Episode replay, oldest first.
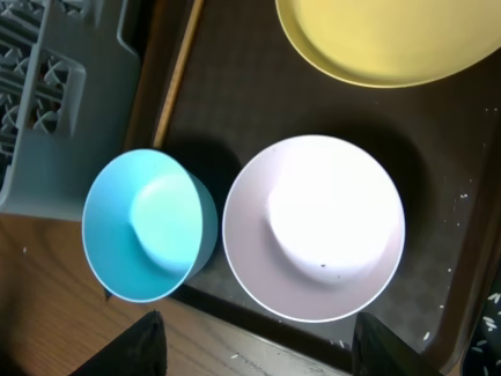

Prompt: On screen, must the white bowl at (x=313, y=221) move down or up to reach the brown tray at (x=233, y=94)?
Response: up

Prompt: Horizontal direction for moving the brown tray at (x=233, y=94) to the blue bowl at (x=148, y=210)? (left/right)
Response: left

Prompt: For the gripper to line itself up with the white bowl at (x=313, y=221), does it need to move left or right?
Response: right

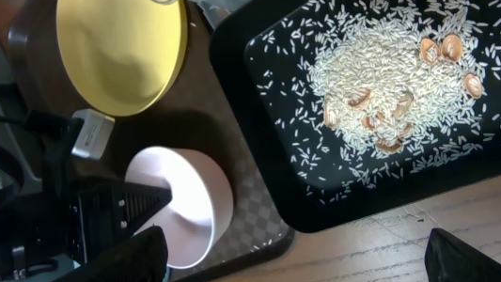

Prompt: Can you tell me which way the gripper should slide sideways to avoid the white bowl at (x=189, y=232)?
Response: right

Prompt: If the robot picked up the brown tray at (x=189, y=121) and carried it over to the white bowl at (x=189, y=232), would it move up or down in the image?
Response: down

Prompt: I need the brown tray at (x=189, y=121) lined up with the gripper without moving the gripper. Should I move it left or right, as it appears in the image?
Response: right

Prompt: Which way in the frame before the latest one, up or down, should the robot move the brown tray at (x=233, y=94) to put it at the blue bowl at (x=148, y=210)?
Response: down

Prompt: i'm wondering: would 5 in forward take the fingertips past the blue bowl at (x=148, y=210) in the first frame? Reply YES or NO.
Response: NO.

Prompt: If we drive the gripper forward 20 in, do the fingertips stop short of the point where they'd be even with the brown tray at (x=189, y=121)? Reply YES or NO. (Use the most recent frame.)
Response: NO.

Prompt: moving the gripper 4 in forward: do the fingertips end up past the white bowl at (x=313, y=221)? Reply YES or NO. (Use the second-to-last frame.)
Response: NO.

